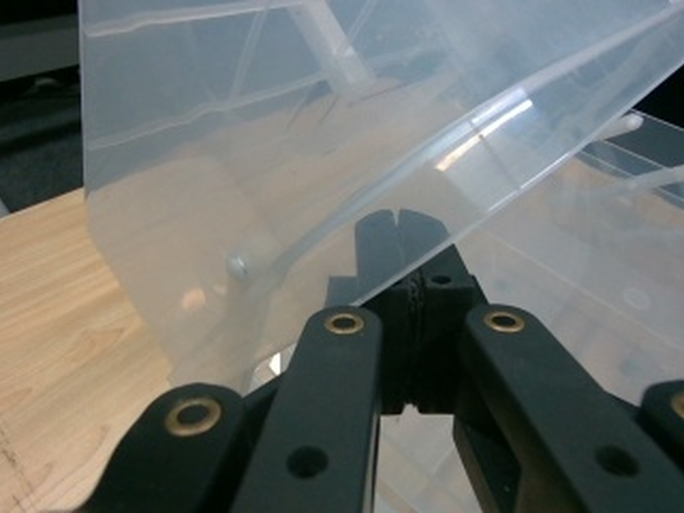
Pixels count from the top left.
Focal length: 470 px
### Guess how far point column 116, row 358 is from the lens.
~33.4 centimetres

### Is it point column 73, row 313 or point column 441, row 180 that's closer to the camera?
Point column 441, row 180

### Where along the depth axis is point column 488, row 187, counting from the camera?
~9.4 centimetres

### How far is point column 441, row 180 away from point column 488, row 187?
~1.0 centimetres

